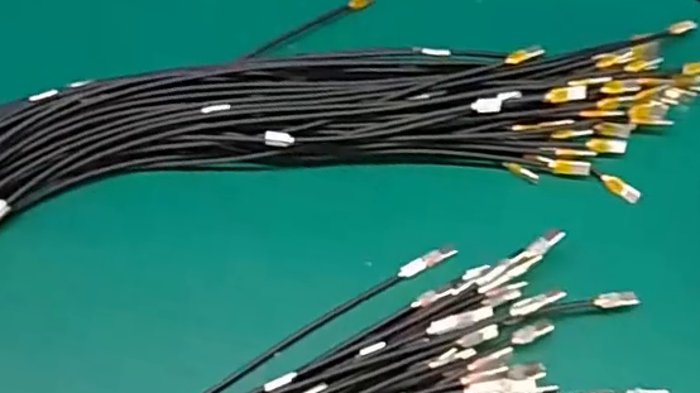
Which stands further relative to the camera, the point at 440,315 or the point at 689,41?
the point at 689,41

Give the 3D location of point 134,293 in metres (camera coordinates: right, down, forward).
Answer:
(-0.161, 0.074, 0.527)

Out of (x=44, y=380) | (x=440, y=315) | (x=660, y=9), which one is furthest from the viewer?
(x=660, y=9)

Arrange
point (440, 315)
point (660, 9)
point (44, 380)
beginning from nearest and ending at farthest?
point (440, 315), point (44, 380), point (660, 9)

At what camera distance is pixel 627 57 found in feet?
1.551

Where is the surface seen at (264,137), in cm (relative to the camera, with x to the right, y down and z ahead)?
(-5.4, -3.5, 45.2)

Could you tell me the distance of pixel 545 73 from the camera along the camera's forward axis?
47.7 centimetres

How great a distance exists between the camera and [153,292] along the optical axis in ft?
1.772

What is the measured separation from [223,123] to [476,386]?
8.97 inches

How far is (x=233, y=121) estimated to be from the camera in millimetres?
458

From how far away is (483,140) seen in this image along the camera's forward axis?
1.493 ft

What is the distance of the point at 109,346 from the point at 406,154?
0.255 m

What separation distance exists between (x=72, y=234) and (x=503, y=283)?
291mm

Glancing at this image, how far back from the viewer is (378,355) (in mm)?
372

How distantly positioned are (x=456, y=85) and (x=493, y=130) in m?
0.039

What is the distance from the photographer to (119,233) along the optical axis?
0.515 meters

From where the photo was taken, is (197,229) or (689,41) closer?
(689,41)

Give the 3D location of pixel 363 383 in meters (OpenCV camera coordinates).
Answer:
(0.007, 0.099, 0.366)

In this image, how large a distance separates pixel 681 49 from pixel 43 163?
1.419 ft

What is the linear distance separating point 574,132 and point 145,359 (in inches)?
13.74

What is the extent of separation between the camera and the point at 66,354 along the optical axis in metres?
0.480

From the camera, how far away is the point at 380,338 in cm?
37.5
